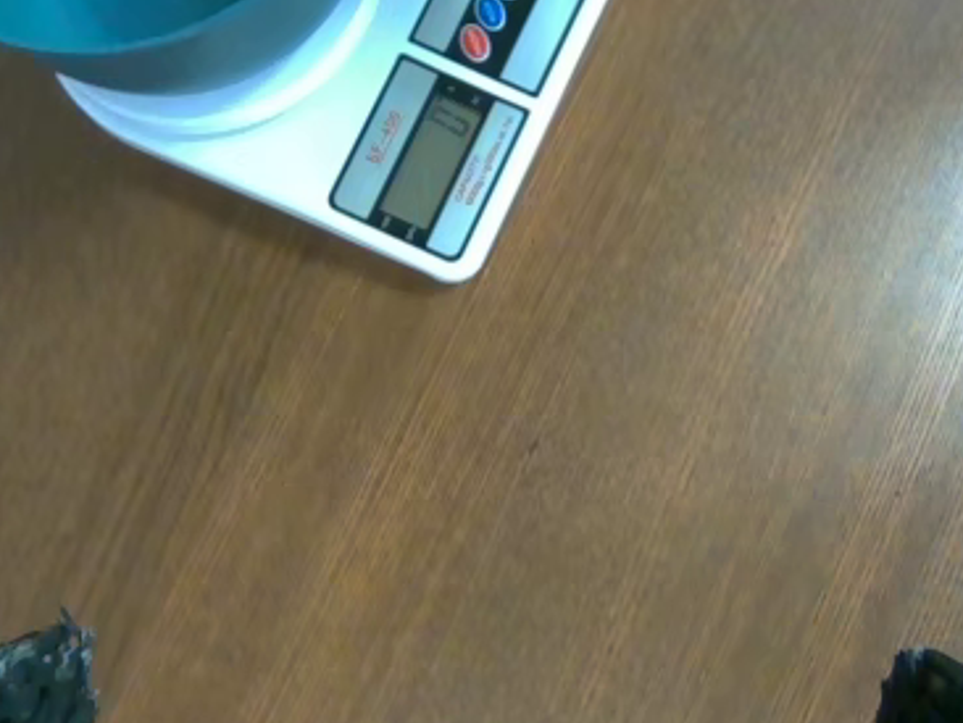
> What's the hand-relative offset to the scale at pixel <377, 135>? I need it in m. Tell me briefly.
0.047 m left, 0.014 m up and 0.267 m forward in the hand's frame.
